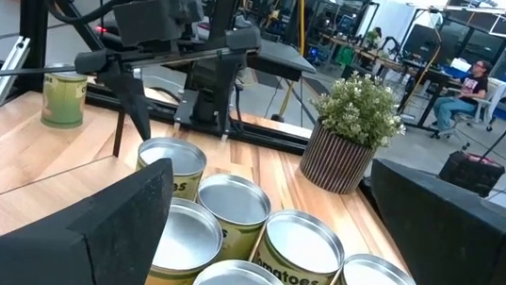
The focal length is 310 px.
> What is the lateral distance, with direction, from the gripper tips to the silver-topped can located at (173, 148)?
Left 8.9cm.
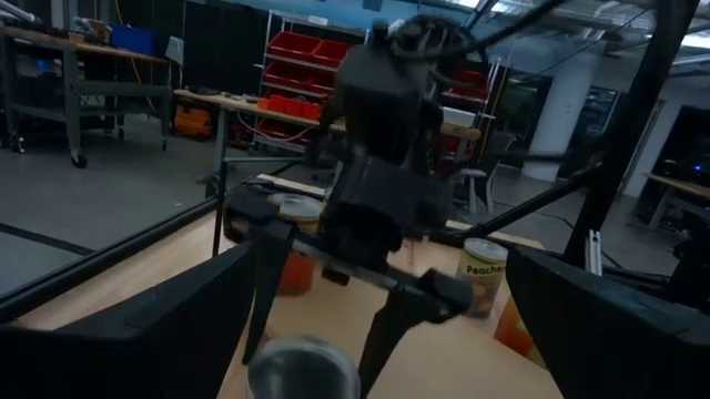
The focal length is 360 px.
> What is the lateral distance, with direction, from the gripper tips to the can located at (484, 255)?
Right 16.9cm.
